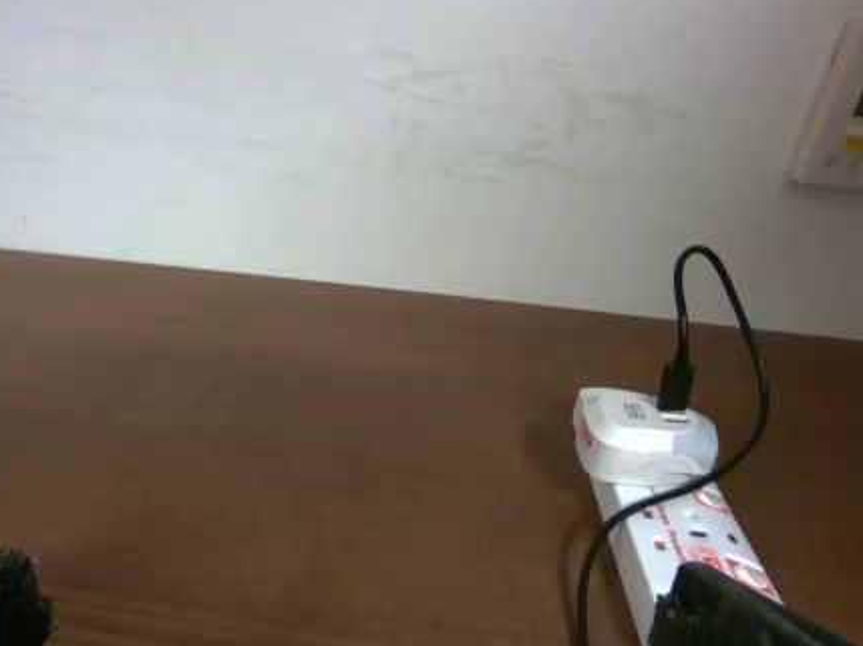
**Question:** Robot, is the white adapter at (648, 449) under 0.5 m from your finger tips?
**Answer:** Yes.

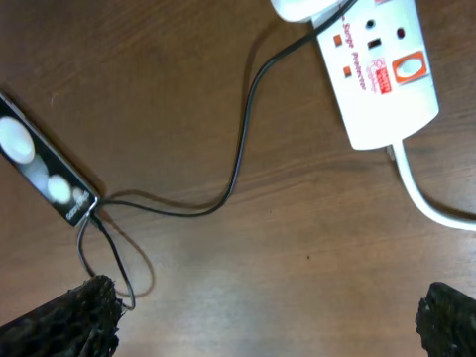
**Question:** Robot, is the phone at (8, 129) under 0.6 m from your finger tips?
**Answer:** Yes.

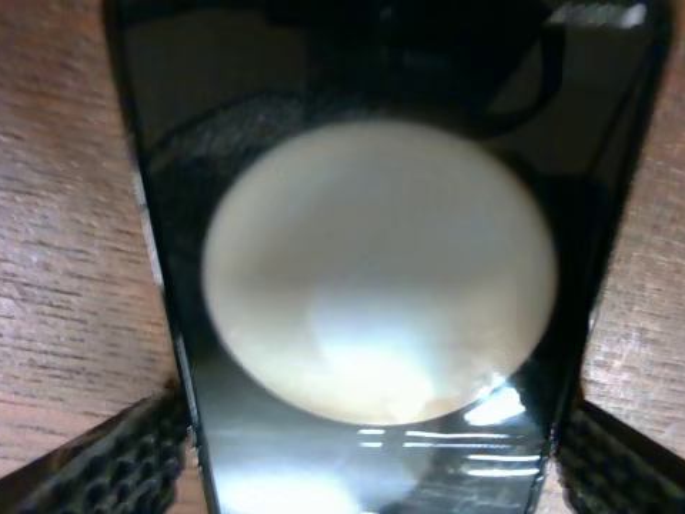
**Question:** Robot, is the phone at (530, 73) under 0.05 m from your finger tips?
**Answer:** No.

